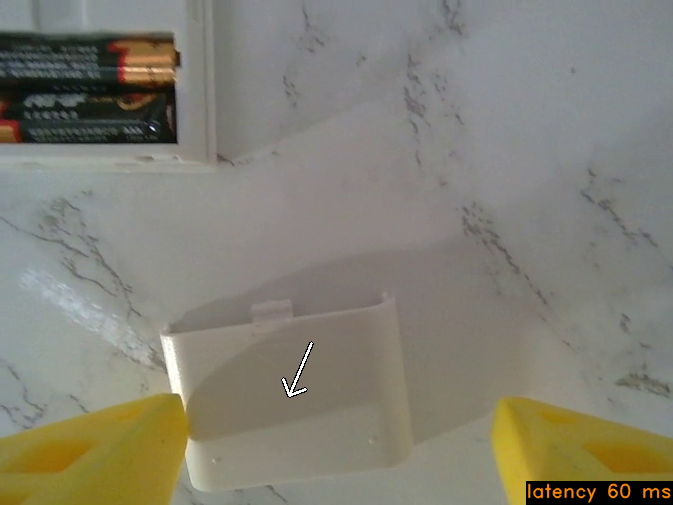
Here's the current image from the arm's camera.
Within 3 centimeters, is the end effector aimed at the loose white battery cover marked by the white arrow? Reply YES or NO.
YES
